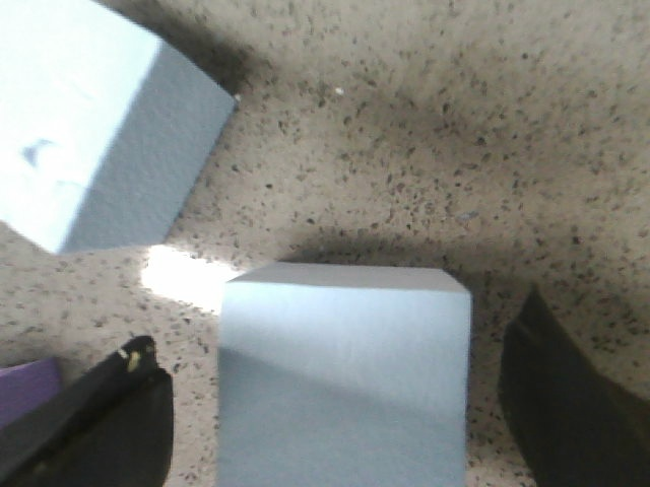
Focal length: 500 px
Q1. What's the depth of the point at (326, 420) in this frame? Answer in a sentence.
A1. The distance between the lens and the point at (326, 420) is 0.115 metres.

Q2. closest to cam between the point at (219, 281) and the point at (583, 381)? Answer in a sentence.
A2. Out of the point at (219, 281) and the point at (583, 381), closest to the camera is the point at (583, 381).

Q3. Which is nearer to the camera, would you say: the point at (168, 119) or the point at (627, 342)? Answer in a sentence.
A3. Of the point at (168, 119) and the point at (627, 342), the lower depth value goes to the point at (168, 119).

